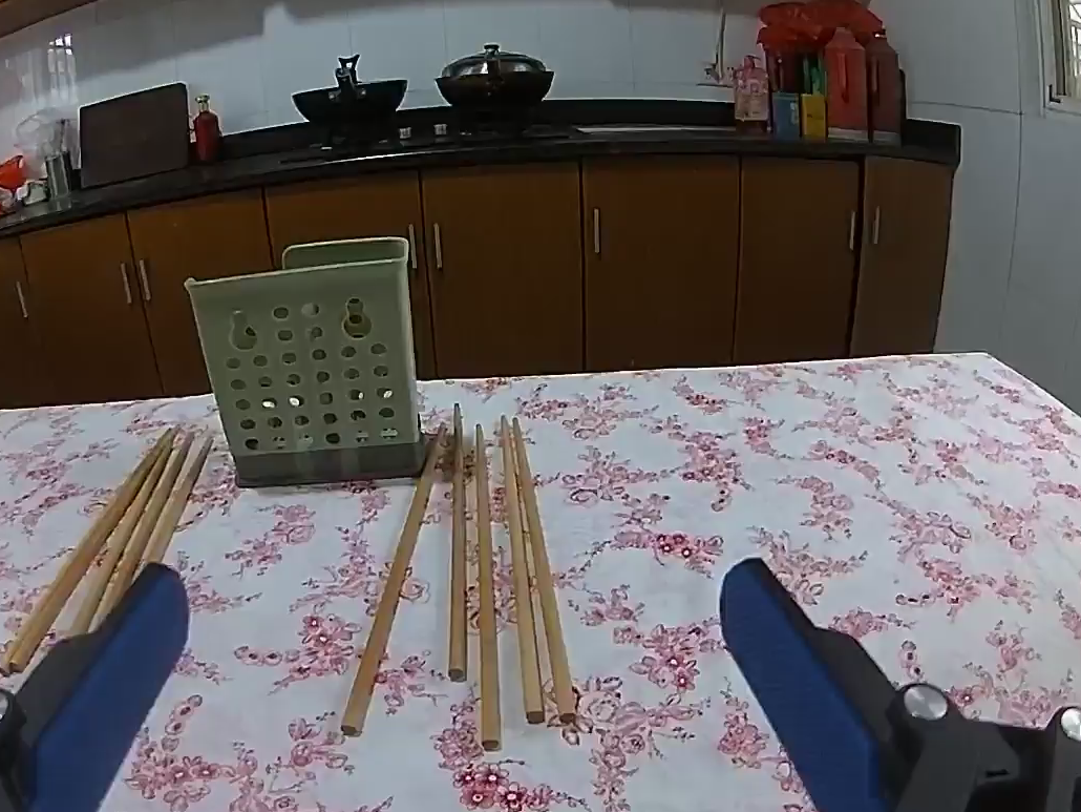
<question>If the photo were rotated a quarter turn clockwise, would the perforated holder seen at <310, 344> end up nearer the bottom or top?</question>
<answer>top</answer>
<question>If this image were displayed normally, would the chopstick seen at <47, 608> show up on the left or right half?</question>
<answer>left</answer>
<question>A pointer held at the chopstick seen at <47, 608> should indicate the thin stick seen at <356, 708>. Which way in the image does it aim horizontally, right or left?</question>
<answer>right</answer>
